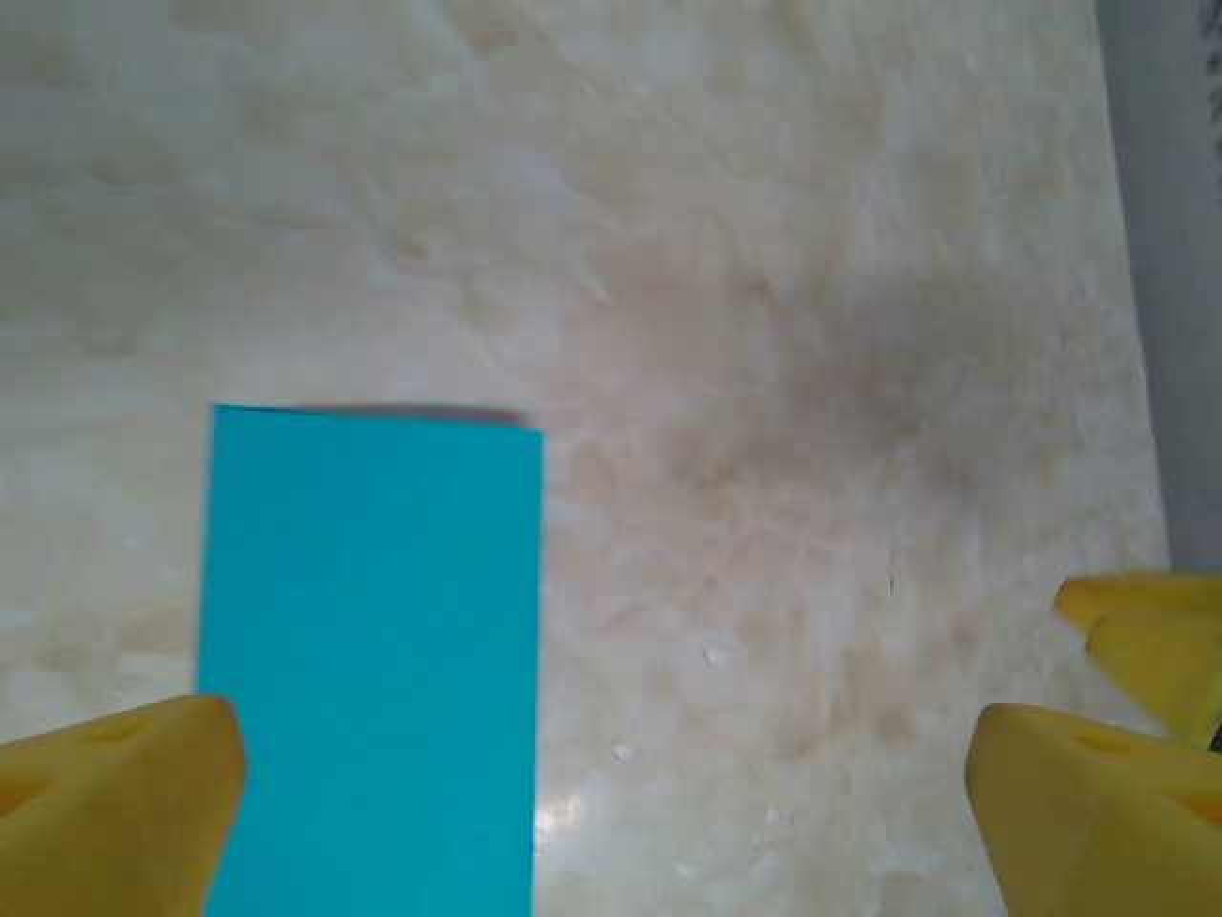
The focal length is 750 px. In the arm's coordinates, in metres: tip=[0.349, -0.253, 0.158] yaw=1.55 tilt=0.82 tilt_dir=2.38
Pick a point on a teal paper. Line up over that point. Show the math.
Teal paper: at (371, 625)
Going straight down, the gripper lands at: (305, 635)
Error right in the image ≈ 0.018 m
Error up in the image ≈ 0.001 m
Image right, in the arm's axes = (cos(yaw), sin(yaw)) = (cos(1.55), sin(1.55)) = (0.021, 1.000)
Image up, in the arm's axes = (-sin(yaw), cos(yaw)) = (-1.000, 0.021)
Move = error right × image right + error up × image up = 0.018 × (0.021, 1.000) + 0.001 × (-1.000, 0.021) = (-0.001, 0.018) m
Target = tip + move = (0.349, -0.253) + (-0.001, 0.018) = (0.348, -0.235) m
Distance to move = √((-0.001)² + 0.018²) = 0.018 m
Lined up to begin with (within 0.02 m)? 0.018 < 0.02, so yes
